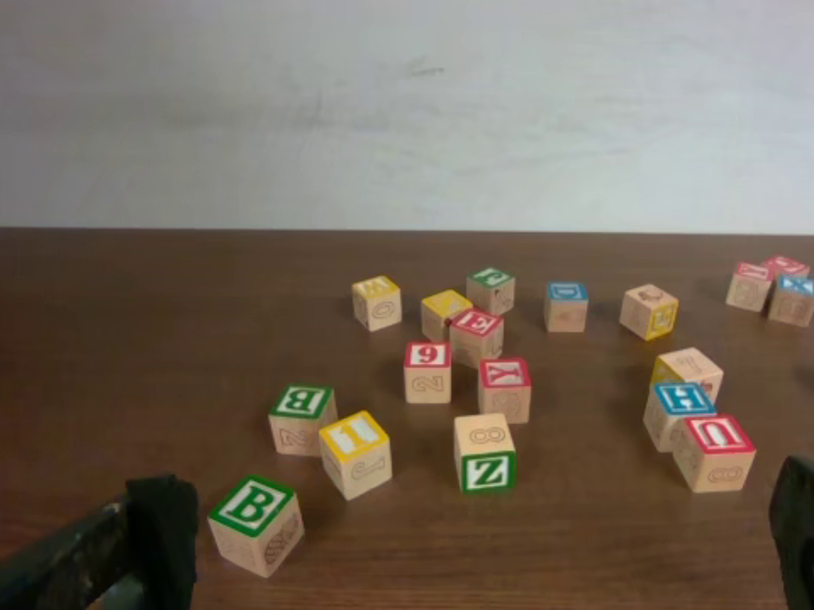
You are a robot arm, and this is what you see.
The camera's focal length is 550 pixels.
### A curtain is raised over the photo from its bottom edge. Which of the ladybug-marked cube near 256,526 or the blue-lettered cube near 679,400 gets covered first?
the ladybug-marked cube

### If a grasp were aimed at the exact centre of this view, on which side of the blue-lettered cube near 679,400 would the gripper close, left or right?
left

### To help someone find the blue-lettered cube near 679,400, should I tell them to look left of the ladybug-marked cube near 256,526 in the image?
no

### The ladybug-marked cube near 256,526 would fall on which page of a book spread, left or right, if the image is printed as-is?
left

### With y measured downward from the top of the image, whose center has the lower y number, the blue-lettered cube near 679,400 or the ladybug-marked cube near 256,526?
the blue-lettered cube

